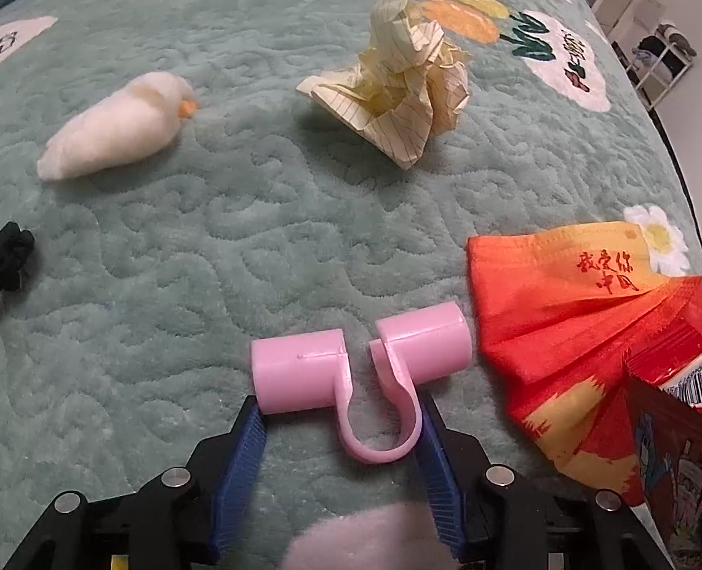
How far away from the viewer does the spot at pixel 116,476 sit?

Approx. 9.3 centimetres

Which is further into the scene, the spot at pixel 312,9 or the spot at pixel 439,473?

The spot at pixel 312,9

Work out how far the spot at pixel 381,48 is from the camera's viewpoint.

Approx. 13.0 centimetres

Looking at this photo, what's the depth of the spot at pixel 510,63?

Approx. 25.2 centimetres

